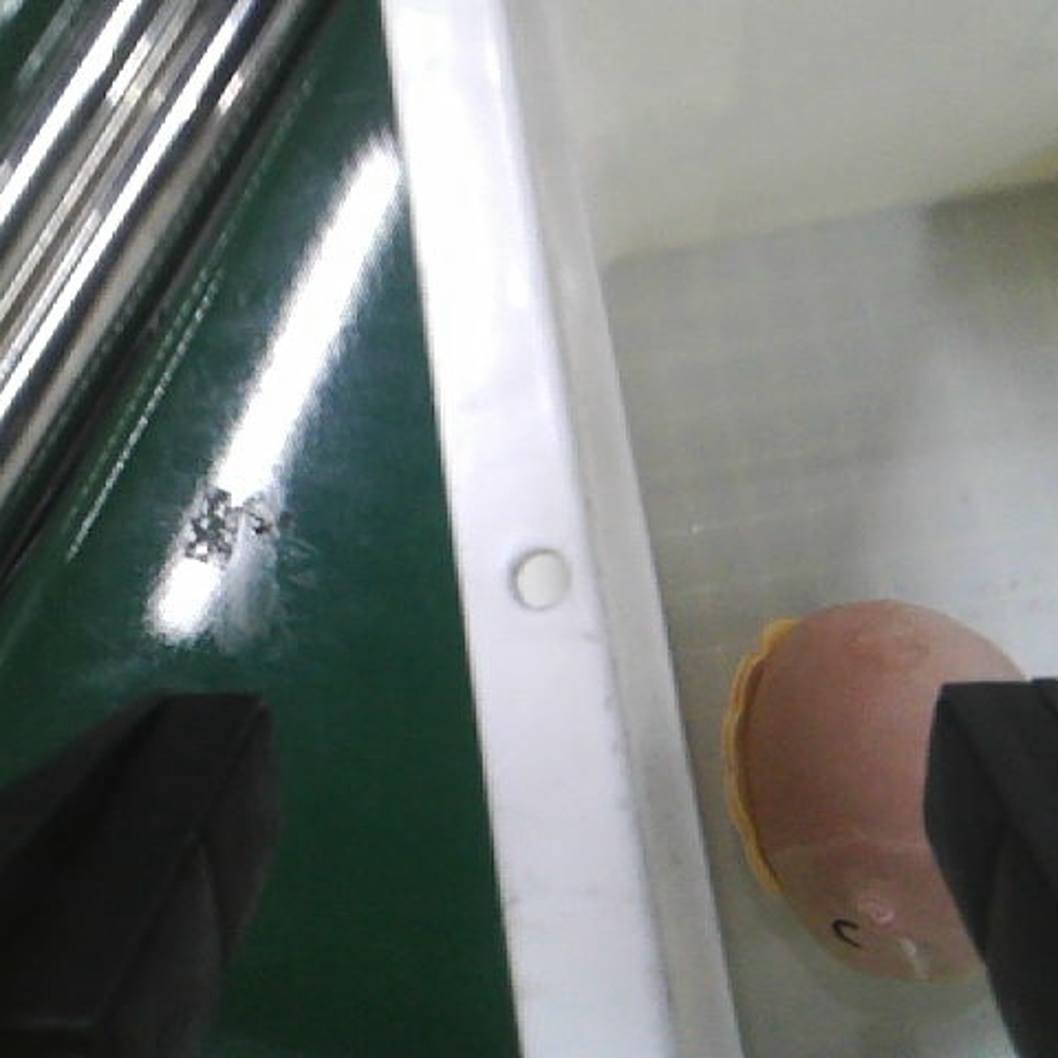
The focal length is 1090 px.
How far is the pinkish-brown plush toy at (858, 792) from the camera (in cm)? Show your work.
Actual span ≈ 8.1 cm
Edge pixels: (835, 955), (886, 599)
Apparent span = √((886 − 835)² + (955 − 599)²) = 360 px
Distance from the camera = focal length × actual span ÷ apparent span = 1090 × 8.1 ÷ 360 = 24.5 cm
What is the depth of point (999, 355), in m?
0.344
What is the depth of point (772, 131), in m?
0.278
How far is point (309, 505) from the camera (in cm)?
35.6
